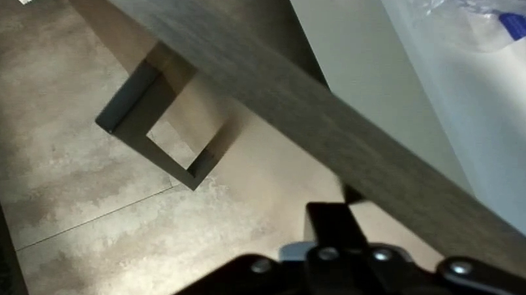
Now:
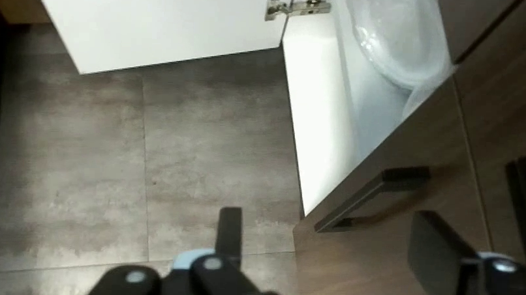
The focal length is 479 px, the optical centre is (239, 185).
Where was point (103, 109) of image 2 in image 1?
[67, 41]
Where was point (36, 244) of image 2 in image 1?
[52, 207]
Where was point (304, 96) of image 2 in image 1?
out of view
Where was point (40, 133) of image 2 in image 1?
[11, 91]
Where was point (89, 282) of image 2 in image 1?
[119, 230]
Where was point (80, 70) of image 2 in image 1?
[22, 1]
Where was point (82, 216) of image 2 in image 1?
[87, 163]
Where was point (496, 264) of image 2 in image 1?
on the gripper
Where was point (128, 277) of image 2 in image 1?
on the gripper
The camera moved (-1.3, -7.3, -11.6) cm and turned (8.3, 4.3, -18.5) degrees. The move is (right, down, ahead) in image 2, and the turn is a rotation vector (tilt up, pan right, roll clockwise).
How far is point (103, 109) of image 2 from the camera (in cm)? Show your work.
In image 1: (67, 41)
Lens distortion: small
Without the rotation = (67, 41) rotated by (-8.3, -4.3, 18.5) degrees = (77, 59)
Shift in y = 59 - 109 = -50 px
Pixels from centre = 59 - 185 = -126 px
Depth = (focal length * move down - pixels from centre * move ahead) / shift = (479 * (-7.3) - (-126) * (-11.6)) / (-50) = (-3496.7 - 1461.6) / (-50) = -4958.3 / (-50) = 99.2 cm
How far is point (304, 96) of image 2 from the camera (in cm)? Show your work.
In image 1: out of view, so can't triangulate
Estimated depth: about 87.6 cm
